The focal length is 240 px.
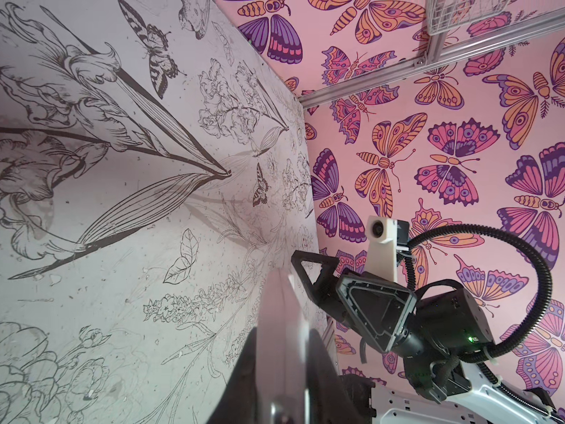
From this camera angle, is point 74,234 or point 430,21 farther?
point 430,21

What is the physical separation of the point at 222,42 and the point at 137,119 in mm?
254

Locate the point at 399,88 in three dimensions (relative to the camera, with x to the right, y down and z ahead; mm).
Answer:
(372, -366, 746)

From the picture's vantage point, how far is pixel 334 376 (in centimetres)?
6.9

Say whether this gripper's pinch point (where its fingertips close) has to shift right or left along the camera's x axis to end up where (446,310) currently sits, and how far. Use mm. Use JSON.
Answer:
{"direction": "right", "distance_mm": 195}

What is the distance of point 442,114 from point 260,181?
0.601 meters

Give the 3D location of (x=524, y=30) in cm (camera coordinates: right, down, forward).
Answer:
(62.1, -43.2, 59.9)

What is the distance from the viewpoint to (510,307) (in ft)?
2.115

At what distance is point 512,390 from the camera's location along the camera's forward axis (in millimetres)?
354

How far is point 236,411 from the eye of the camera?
0.196 ft

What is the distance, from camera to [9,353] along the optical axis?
155mm

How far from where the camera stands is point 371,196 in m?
0.788

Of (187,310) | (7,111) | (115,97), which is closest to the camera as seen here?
(7,111)

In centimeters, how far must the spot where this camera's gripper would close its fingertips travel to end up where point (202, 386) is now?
26.7

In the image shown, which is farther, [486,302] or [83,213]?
[486,302]

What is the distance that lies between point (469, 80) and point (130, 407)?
0.957 meters

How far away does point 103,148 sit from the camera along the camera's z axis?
0.219 meters

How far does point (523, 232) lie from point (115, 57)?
3.010 ft

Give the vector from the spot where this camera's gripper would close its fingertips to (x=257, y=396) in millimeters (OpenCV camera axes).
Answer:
(-6, -5, -33)

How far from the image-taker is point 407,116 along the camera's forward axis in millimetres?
738

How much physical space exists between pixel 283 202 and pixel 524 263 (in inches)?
25.89

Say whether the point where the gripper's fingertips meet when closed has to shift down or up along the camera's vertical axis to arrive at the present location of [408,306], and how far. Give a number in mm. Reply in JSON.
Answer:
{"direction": "down", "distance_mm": 40}

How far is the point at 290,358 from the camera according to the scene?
0.065m

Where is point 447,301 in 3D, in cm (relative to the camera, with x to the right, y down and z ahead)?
(19.9, 10.1, 28.8)

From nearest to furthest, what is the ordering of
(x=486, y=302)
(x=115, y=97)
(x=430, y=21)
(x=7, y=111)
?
(x=7, y=111)
(x=115, y=97)
(x=430, y=21)
(x=486, y=302)

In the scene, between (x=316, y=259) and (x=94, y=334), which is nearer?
(x=94, y=334)

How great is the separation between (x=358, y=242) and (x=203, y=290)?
0.613m
